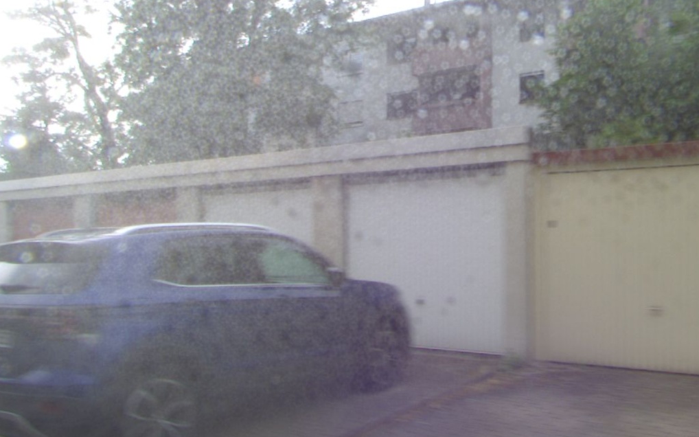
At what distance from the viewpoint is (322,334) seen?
18.9ft

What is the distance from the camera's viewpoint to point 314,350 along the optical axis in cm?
566

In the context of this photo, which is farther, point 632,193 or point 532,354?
point 532,354

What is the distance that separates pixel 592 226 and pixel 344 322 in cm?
326

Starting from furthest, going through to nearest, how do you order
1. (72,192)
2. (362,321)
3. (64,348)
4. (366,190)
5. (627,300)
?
1. (72,192)
2. (366,190)
3. (627,300)
4. (362,321)
5. (64,348)

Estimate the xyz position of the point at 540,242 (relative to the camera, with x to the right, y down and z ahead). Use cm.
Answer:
(227, 27, 777)

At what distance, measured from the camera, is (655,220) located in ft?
22.9

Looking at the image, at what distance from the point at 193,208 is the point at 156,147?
1472cm

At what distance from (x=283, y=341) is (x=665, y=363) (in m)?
4.20

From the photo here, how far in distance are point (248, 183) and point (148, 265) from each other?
6.17m

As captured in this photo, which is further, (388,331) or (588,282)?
(588,282)

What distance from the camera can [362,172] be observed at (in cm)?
926

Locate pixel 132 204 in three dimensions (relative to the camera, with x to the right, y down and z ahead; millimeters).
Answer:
(-3837, -230, 12654)

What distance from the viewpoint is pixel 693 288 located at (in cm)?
671

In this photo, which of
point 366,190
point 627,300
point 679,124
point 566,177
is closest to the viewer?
point 627,300

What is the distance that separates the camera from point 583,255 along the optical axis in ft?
24.5

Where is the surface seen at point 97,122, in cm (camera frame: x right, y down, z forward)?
(-1191, -438, 3407)

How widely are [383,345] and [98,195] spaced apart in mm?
8631

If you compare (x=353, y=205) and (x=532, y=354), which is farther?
(x=353, y=205)

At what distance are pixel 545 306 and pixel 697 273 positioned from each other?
1735 millimetres

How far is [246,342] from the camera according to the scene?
5.12 metres

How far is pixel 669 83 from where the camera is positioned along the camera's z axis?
478 inches

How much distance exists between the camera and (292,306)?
18.1ft
